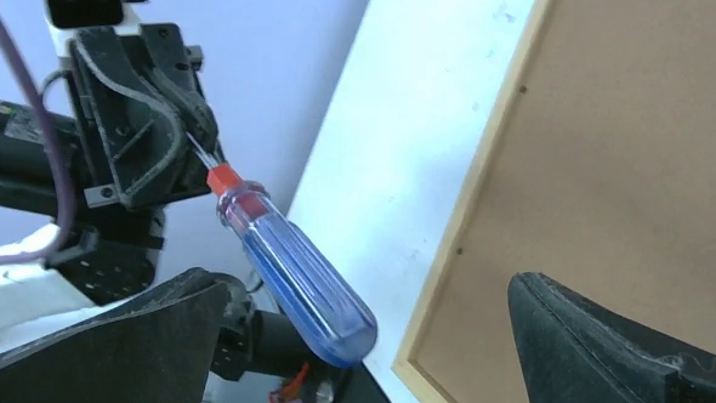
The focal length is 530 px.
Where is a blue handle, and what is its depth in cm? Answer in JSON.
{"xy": [295, 277], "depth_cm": 15.6}
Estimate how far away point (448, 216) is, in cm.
41.8
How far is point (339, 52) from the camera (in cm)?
78.4
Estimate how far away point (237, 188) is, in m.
0.186
